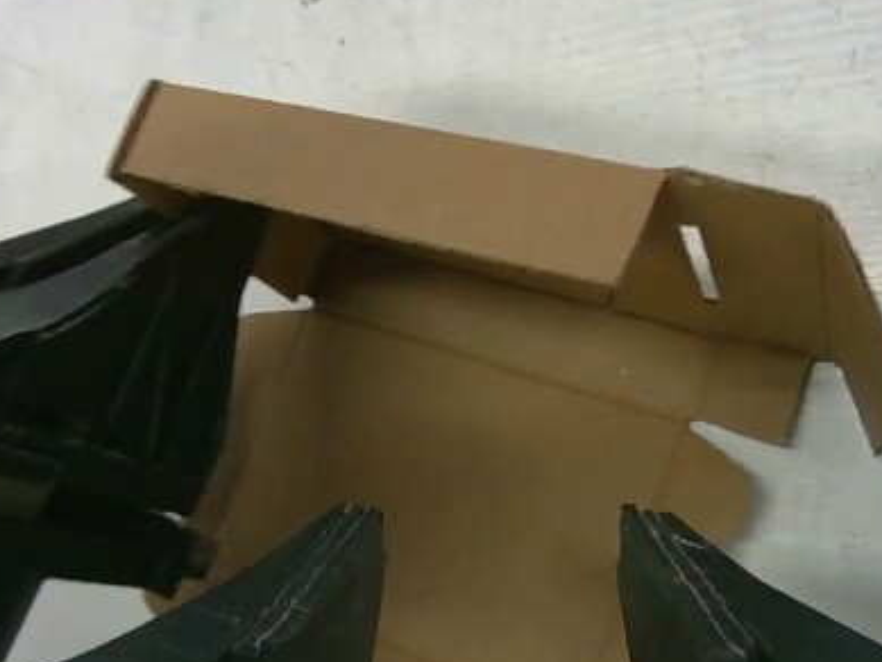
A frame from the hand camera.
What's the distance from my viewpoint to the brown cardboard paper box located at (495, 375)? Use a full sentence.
The brown cardboard paper box lies at roughly 25.2 centimeters from the camera.

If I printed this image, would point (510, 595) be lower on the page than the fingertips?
Yes.

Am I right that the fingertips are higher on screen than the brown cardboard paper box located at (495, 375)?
No.

